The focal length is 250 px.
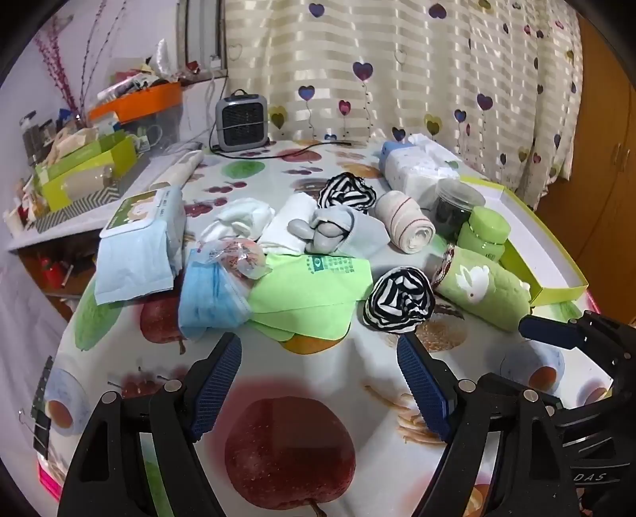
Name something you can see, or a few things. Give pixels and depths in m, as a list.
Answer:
- flat green cloth (313,290): 0.211 m

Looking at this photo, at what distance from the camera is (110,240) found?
16.3 centimetres

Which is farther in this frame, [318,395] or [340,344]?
[340,344]

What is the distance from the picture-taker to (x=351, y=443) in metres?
0.126

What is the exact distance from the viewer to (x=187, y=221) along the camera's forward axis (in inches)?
11.42

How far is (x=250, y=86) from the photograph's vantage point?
19.51 inches

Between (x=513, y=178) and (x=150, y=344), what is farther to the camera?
(x=513, y=178)

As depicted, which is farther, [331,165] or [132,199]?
[331,165]

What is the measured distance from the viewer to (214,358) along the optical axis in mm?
87

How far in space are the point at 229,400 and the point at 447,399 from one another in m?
0.138

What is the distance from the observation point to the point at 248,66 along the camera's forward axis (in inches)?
17.70

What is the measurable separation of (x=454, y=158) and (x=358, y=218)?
20.1cm

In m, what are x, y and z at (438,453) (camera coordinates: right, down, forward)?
(0.081, 0.123, 0.115)

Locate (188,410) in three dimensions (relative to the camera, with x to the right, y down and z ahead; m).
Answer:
(-0.042, 0.045, 0.062)

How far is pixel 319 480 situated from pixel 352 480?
20mm

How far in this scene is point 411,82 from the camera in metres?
0.538

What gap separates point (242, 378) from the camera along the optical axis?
0.511ft

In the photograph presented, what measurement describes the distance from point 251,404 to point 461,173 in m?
0.597
